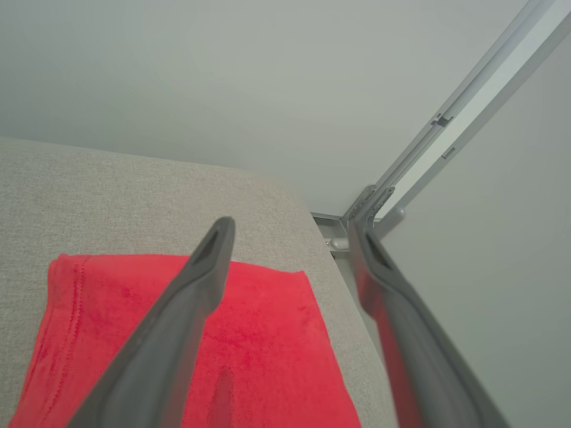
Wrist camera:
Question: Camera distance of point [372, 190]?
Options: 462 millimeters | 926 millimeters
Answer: 926 millimeters

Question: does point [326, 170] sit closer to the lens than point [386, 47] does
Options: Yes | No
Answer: No

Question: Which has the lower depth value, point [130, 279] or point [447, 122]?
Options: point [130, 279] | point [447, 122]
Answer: point [130, 279]

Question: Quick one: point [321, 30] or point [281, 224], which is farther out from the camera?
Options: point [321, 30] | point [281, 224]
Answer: point [321, 30]

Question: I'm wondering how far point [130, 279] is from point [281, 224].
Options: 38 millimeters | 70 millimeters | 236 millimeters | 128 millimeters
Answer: 236 millimeters

